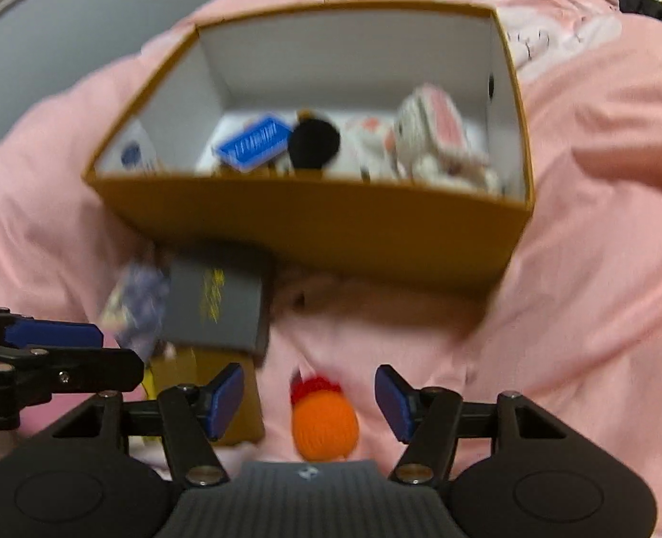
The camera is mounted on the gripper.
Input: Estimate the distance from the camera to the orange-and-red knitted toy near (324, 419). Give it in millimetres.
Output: 199mm
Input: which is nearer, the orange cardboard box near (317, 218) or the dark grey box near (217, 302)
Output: the orange cardboard box
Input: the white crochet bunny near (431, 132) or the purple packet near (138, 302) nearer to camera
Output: the white crochet bunny
